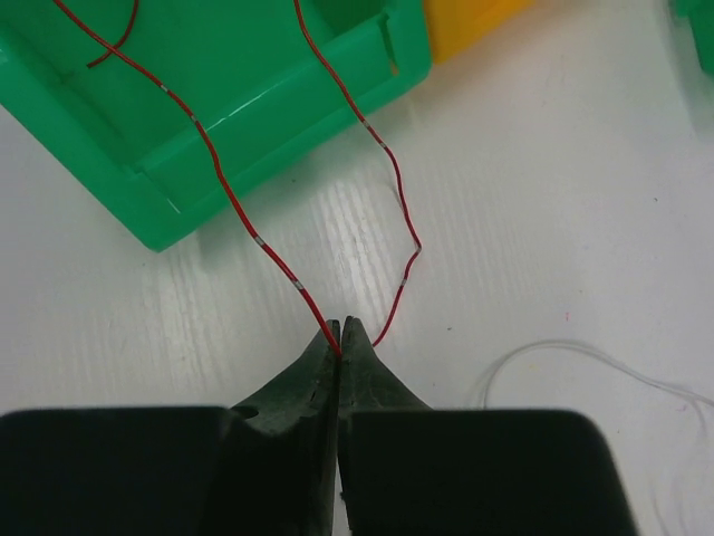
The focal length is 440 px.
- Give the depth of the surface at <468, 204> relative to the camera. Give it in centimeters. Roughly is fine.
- 18 centimeters
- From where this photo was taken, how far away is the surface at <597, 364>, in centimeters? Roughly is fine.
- 18 centimeters
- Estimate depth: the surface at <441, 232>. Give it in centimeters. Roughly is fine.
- 18 centimeters
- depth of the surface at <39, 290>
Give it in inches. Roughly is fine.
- 7 inches
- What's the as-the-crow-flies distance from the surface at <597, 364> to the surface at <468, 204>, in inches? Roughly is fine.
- 3 inches
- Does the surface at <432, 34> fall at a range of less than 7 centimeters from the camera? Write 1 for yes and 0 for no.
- 0
